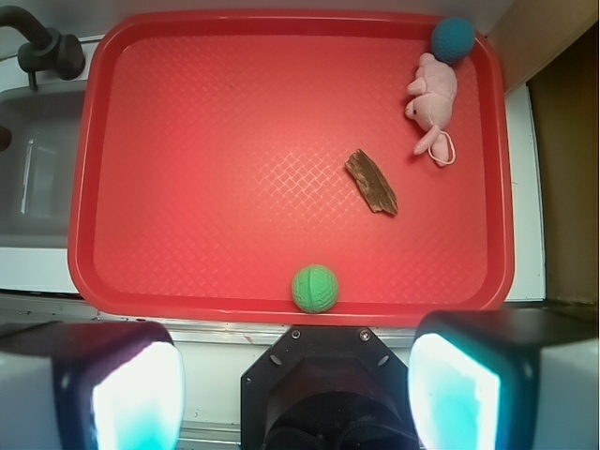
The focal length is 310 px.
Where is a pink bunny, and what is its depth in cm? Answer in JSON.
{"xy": [434, 86], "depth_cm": 26.8}
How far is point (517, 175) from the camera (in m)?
0.294
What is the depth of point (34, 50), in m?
0.282
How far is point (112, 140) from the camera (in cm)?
30.4
